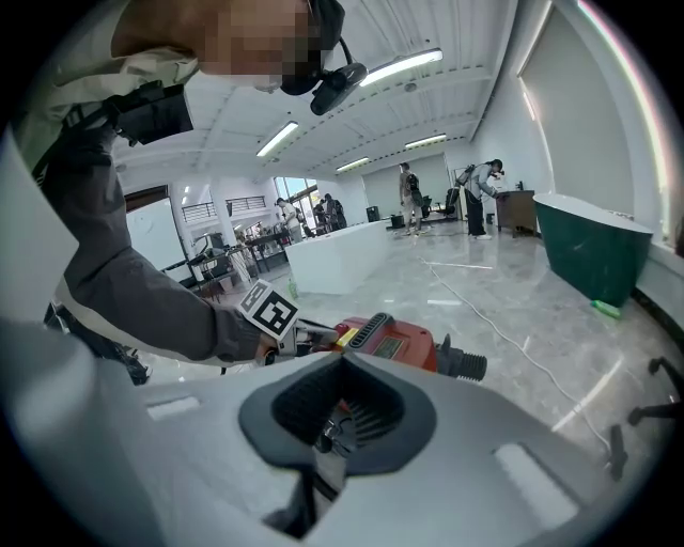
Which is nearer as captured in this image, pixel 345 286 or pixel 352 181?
pixel 345 286

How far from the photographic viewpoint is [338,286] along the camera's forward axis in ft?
5.12

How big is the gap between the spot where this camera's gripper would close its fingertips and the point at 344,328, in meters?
0.28

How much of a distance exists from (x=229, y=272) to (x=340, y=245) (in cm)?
326.7

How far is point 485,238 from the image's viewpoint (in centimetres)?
216.9

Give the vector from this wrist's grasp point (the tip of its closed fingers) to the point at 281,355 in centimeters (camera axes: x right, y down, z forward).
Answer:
(-9.6, 8.7, 13.2)

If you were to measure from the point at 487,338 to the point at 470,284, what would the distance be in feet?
2.06

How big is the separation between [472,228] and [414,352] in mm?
3087

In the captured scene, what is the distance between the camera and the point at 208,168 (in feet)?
8.65

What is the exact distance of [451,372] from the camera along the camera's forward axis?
238 millimetres

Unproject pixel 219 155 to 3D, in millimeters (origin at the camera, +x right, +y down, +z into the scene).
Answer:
(-2685, -2506, 2484)

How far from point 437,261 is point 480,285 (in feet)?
2.56

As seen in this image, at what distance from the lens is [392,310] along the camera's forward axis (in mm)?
1105

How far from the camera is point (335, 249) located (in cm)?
140.6

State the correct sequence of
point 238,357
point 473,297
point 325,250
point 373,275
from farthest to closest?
point 373,275, point 325,250, point 473,297, point 238,357

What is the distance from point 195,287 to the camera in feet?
8.44

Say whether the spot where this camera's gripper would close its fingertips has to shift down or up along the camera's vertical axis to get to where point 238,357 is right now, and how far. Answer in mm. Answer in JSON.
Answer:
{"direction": "down", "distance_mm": 77}

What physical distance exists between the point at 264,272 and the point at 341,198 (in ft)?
12.73

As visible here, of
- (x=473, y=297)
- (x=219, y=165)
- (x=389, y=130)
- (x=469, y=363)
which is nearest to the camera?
(x=469, y=363)

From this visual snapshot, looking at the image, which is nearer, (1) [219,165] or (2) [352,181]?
(1) [219,165]

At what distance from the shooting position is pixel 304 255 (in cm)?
163.9

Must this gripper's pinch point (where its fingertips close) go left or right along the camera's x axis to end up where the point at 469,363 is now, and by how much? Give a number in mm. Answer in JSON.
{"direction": "right", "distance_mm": 239}

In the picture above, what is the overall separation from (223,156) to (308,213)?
324.6 centimetres

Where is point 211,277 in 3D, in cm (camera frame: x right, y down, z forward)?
(-297.2, 13.4, 298.5)

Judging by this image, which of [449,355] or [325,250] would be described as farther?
[325,250]

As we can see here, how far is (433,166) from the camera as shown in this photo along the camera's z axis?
4.71 m

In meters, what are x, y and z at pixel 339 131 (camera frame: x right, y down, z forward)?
(-0.113, -3.369, 3.152)
